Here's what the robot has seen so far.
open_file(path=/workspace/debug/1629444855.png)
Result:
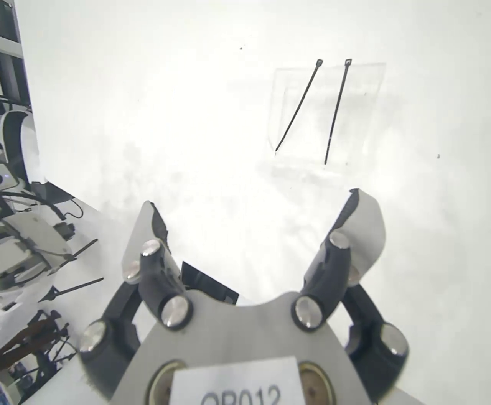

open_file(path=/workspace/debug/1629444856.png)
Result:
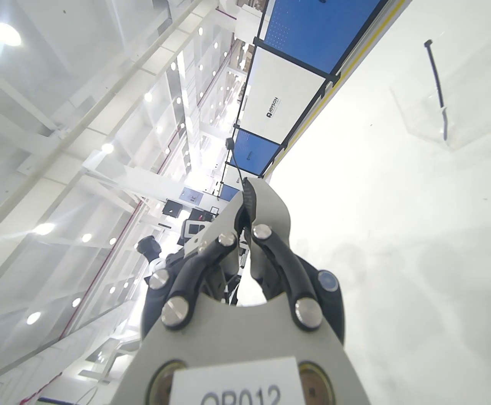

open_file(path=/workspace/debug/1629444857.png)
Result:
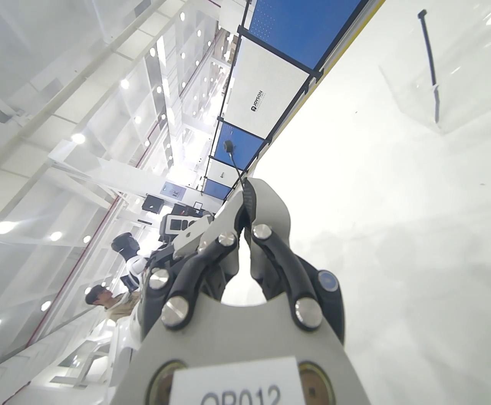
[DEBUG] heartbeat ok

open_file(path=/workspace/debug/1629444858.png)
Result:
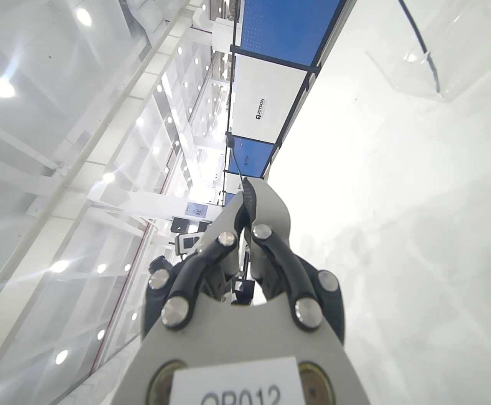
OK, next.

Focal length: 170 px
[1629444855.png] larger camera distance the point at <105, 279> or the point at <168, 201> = the point at <105, 279>
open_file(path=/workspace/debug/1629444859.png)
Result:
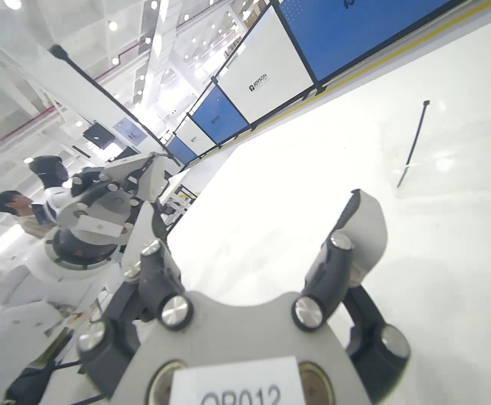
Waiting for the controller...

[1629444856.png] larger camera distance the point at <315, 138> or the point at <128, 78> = the point at <128, 78>
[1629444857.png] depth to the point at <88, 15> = 118.8 inches
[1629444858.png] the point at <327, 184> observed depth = 11.4 inches
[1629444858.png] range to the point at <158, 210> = 146.9 inches
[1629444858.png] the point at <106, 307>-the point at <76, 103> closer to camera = the point at <76, 103>
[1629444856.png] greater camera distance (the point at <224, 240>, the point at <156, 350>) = the point at <224, 240>
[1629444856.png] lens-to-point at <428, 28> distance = 9.2 inches
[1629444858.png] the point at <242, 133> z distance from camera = 100.0 inches
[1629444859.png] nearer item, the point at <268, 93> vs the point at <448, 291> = the point at <448, 291>
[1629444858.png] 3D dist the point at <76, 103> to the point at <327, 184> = 189.0 inches
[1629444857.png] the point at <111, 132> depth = 153.7 inches
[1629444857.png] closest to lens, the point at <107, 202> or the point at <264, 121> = the point at <264, 121>
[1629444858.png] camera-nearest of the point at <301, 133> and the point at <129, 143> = the point at <301, 133>
